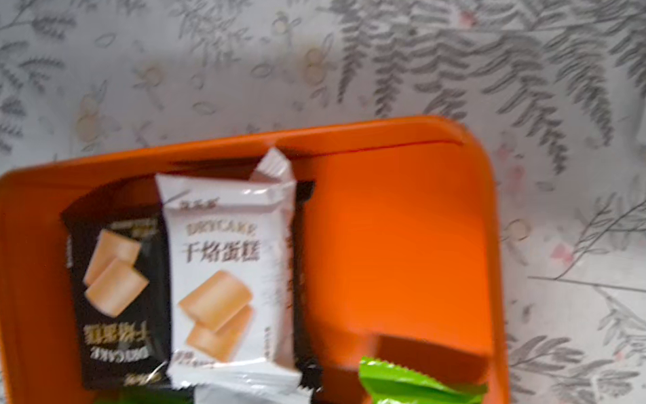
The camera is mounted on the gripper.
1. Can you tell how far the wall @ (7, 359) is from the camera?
roughly 0.191 m
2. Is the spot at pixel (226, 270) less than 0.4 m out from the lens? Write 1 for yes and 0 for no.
1
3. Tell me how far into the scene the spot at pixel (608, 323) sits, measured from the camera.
roughly 0.160 m
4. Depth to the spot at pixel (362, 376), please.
roughly 0.183 m
